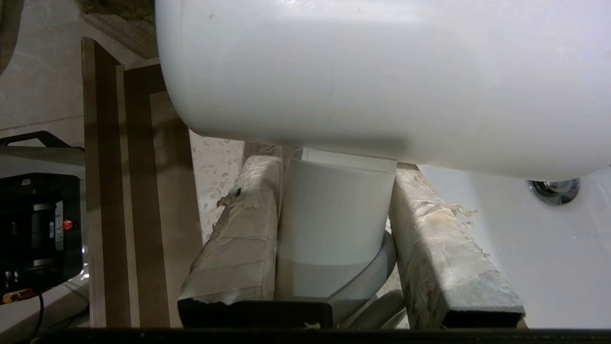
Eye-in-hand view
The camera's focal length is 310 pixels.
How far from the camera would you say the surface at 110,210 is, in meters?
Looks like 0.596 m.
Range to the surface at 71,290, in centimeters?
Estimated at 72.4 cm.
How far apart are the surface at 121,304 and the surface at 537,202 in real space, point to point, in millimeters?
My estimate is 686 mm.
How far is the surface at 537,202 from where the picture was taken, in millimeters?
Maybe 356 mm.
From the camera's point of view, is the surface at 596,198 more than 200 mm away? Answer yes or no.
yes
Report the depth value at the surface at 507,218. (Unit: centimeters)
Somewhere near 35.2 cm.
